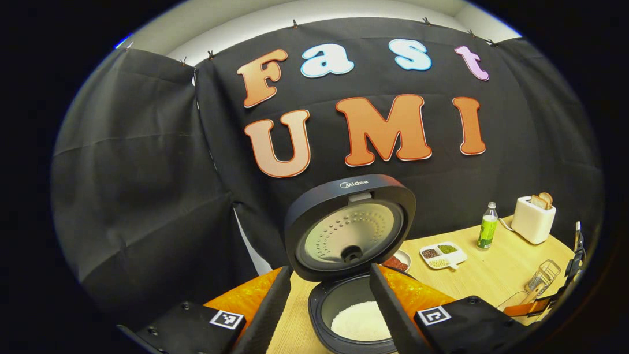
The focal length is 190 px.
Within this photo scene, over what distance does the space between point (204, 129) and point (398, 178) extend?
3.504 feet

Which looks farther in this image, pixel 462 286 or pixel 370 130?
pixel 370 130

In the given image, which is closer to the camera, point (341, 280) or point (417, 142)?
point (341, 280)

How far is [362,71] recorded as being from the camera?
0.66 metres

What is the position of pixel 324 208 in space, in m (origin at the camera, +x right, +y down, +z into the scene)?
(0.014, 0.048, 0.244)

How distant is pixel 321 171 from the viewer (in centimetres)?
81.9

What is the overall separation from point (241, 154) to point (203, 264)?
0.69 m

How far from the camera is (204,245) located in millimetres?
683

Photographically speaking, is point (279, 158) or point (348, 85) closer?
point (348, 85)

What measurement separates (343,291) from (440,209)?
22.57 inches

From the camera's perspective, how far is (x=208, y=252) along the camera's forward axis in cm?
69.8

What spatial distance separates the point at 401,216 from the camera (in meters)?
0.30

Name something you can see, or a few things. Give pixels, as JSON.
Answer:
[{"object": "rice cooker", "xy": [358, 350]}]

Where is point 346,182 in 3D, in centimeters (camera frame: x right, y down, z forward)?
(4.4, 0.9, 25.1)

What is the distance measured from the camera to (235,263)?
0.88 metres

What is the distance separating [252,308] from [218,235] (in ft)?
2.96

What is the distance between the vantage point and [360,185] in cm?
24.4

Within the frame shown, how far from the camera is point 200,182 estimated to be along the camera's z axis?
0.81 metres
